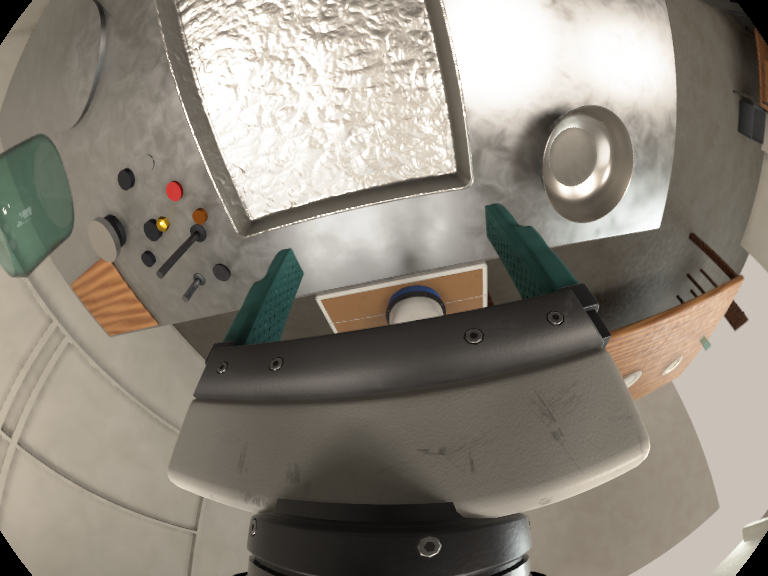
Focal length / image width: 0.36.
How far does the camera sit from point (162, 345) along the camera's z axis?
1990 millimetres

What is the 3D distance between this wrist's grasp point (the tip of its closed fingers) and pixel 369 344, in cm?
9.5

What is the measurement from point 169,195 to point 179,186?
45mm

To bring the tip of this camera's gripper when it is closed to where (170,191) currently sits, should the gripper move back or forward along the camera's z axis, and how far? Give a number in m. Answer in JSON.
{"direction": "forward", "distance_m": 0.345}

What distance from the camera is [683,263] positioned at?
1655 millimetres

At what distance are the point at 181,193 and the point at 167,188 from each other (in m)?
0.047

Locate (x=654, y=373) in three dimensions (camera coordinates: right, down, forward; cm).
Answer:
(238.6, 75.4, 148.3)

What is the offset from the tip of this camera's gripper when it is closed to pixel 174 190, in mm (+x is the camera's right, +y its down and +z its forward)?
(-507, -208, 345)

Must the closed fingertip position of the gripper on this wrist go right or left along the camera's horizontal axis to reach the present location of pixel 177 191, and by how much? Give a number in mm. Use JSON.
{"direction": "left", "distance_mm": 498}

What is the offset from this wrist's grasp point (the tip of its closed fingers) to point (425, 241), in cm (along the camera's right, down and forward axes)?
(9.3, -8.0, 46.5)

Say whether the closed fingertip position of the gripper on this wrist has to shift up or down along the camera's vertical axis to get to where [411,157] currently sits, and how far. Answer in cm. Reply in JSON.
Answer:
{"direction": "up", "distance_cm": 22.6}

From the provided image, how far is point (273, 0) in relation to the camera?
0.266m

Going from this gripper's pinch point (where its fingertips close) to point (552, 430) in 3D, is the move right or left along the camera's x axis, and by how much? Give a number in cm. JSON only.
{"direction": "right", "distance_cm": 2.7}

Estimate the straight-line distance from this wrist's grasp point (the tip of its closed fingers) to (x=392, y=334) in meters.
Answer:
0.093

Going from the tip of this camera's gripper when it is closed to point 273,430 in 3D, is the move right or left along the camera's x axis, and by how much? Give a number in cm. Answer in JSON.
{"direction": "left", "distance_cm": 2.6}

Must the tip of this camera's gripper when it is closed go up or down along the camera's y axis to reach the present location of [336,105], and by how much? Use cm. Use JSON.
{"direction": "up", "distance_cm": 30.7}

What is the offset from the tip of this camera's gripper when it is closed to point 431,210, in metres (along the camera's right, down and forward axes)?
(0.100, -0.140, 0.416)

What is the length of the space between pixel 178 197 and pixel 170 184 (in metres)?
0.040

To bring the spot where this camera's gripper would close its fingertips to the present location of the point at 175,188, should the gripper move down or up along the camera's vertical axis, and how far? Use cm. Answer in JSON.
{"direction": "up", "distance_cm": 21.2}

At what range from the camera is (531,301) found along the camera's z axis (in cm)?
6.2
